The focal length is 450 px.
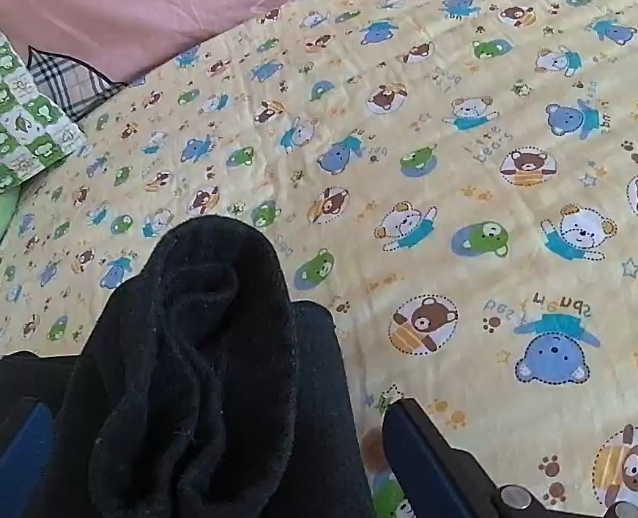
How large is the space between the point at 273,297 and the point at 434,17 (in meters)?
0.307

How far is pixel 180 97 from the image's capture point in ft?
1.502

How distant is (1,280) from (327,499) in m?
0.491

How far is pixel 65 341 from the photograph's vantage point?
31.9cm

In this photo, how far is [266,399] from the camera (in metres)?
0.123

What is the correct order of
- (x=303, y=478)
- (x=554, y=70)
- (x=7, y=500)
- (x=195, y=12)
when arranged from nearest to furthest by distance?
(x=7, y=500)
(x=303, y=478)
(x=554, y=70)
(x=195, y=12)

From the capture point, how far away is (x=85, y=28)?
0.451m

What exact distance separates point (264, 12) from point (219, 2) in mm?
53

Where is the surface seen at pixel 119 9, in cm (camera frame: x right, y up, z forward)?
(-21.9, 30.4, 43.9)

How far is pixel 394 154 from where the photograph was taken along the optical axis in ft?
0.899

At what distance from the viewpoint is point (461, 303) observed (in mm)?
186

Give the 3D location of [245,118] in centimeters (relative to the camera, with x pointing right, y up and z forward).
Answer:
(-6.1, 12.5, 38.2)

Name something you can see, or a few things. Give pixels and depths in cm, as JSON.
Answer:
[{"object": "folded black pants", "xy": [191, 440], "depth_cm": 11.1}, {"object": "yellow bear-print sheet", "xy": [514, 103], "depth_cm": 24.8}, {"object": "bed", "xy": [550, 124], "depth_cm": 22.5}]

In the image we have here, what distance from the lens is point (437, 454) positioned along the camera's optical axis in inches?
3.51

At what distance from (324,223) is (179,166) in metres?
0.191

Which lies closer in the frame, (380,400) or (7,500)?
(7,500)

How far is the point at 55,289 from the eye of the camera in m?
0.370

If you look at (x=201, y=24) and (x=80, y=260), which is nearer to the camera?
(x=80, y=260)
